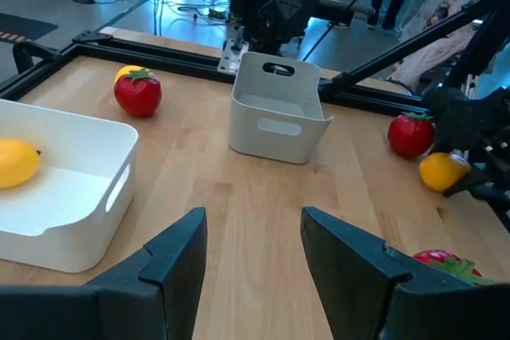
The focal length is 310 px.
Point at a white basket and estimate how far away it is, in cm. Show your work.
Position in the image: (1, 215)
Edge pixels: (6, 259), (36, 107)
Size in pixels = √((36 - 6)² + (259 - 107)²) = 155 px
Physical size ≈ 15.6 cm
Depth = focal length · physical size / size in pixels = 310 · 15.6 / 155 = 31.2 cm
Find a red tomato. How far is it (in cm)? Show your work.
Position in the image: (138, 90)
Edge pixels: (114, 93), (161, 93)
Size in pixels = 161 - 114 = 47 px
Physical size ≈ 6.7 cm
Depth = focal length · physical size / size in pixels = 310 · 6.7 / 47 = 44.2 cm
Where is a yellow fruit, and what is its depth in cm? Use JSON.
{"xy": [1, 163], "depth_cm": 30.7}
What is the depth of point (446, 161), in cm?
42.6
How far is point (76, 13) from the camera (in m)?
3.074
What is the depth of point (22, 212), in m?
0.314
